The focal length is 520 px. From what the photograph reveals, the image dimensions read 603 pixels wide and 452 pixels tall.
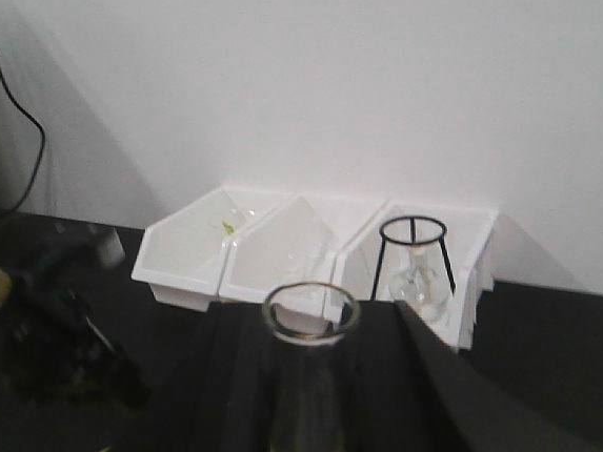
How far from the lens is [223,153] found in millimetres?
902

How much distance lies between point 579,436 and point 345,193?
1.462ft

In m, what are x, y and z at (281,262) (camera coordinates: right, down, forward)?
(-0.031, 0.056, 0.808)

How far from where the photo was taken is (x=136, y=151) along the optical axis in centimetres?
100.3

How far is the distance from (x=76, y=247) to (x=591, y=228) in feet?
1.961

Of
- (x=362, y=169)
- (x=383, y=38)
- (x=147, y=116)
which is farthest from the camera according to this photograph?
(x=147, y=116)

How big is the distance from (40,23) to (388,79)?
2.302 feet

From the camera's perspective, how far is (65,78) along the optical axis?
1012 millimetres

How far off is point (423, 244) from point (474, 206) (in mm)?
153

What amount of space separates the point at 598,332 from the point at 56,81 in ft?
3.336

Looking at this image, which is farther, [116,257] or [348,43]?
[348,43]

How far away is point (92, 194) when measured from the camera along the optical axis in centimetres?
112.0

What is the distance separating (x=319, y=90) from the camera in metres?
0.762

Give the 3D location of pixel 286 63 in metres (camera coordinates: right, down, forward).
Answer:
(-0.022, -0.244, 0.769)

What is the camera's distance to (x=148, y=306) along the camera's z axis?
31.77 inches

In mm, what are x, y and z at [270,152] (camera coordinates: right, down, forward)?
(-50, -120, 852)

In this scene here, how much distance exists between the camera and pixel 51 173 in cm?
115.6

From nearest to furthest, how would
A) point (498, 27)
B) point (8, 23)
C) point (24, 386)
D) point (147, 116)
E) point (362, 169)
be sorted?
point (24, 386), point (498, 27), point (362, 169), point (147, 116), point (8, 23)

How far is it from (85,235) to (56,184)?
0.849m

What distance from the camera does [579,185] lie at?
64.6cm

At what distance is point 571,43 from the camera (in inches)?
23.07

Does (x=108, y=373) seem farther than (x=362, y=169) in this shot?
No

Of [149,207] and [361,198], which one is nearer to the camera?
[361,198]
